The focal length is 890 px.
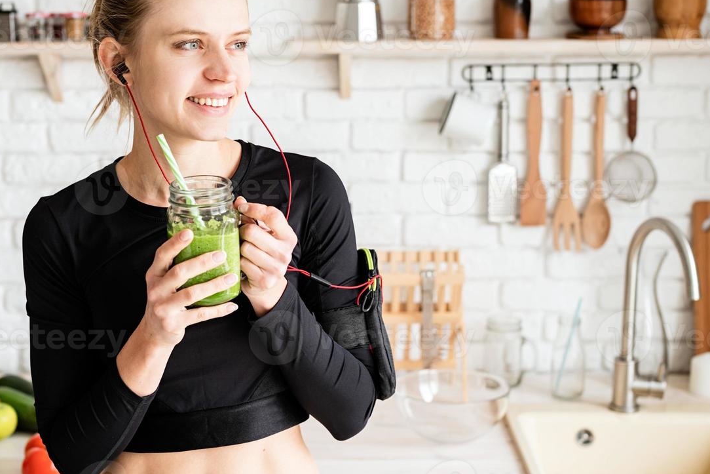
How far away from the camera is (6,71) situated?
200 cm

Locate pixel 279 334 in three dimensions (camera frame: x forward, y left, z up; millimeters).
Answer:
(1034, 88, -112)

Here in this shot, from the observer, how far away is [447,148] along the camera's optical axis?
2.05 metres

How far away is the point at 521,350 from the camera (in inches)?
81.9

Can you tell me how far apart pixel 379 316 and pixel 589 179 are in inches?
41.1

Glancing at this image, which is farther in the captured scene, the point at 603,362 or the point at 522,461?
the point at 603,362

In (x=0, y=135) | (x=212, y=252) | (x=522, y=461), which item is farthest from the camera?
(x=0, y=135)

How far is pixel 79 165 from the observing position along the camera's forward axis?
6.71 feet

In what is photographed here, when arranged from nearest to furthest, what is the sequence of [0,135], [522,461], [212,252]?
[212,252] → [522,461] → [0,135]

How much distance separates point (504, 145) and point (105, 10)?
1126mm

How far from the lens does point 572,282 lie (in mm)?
2104

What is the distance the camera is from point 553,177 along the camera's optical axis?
2.06m

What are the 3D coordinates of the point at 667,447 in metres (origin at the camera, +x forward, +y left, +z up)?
(1.89, -0.65, -0.44)

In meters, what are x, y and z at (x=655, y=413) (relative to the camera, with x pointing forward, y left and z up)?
(1.89, -0.62, -0.37)

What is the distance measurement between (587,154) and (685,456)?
681mm

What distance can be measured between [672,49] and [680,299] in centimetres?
59

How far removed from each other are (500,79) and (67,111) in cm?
99

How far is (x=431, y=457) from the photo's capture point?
66.7 inches

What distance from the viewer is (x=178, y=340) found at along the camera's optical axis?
100cm

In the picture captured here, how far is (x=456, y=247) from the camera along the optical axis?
2098 millimetres

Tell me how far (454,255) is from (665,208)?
497 mm

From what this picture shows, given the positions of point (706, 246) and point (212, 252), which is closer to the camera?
point (212, 252)
